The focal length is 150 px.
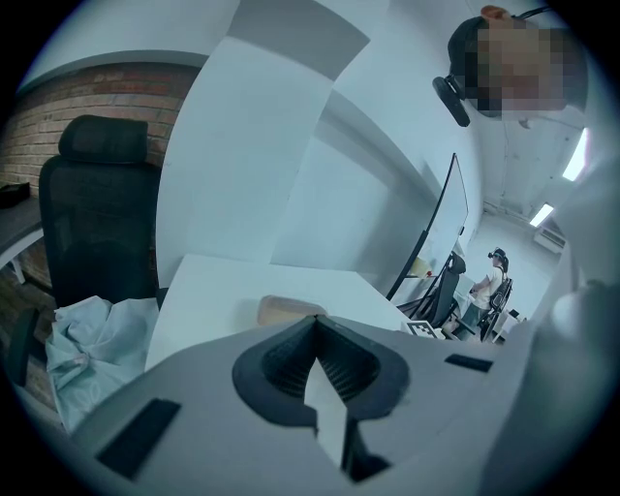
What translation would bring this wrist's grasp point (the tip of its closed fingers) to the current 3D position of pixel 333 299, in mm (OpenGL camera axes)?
(70, -136, -386)

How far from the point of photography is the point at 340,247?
0.922 meters

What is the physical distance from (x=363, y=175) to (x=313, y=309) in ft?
2.493

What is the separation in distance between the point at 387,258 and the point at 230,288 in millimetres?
1250

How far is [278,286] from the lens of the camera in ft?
1.469

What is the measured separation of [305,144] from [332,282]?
533mm

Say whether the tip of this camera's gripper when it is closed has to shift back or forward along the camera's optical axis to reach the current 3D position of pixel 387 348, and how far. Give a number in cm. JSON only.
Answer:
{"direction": "back", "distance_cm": 5.4}

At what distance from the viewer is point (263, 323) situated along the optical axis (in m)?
0.249

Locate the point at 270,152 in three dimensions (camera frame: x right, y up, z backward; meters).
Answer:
(-0.123, 0.282, -0.387)

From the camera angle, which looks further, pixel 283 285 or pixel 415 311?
pixel 415 311

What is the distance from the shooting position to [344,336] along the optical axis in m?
0.069

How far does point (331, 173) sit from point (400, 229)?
32.69 inches

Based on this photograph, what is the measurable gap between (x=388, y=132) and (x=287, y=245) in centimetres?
75.9

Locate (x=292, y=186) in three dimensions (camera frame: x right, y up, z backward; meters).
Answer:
(-0.065, 0.198, -0.460)

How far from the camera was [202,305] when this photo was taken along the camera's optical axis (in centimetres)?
26.5

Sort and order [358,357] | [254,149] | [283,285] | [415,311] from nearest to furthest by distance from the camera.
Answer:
[358,357]
[254,149]
[283,285]
[415,311]

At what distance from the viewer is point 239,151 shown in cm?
35.1

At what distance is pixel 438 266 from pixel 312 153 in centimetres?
163.2

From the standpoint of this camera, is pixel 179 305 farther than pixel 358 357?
Yes

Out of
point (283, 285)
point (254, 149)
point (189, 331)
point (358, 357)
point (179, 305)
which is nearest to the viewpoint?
point (358, 357)

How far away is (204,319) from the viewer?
240 mm

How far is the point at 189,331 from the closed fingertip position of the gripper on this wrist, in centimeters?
27.1

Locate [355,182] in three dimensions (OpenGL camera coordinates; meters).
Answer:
(0.242, 0.356, -0.761)

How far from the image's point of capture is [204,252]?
0.423 metres

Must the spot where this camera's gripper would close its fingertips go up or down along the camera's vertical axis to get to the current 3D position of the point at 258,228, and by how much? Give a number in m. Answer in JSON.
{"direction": "up", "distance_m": 0.114}

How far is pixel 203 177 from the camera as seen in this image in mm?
339

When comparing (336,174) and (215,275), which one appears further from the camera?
(336,174)
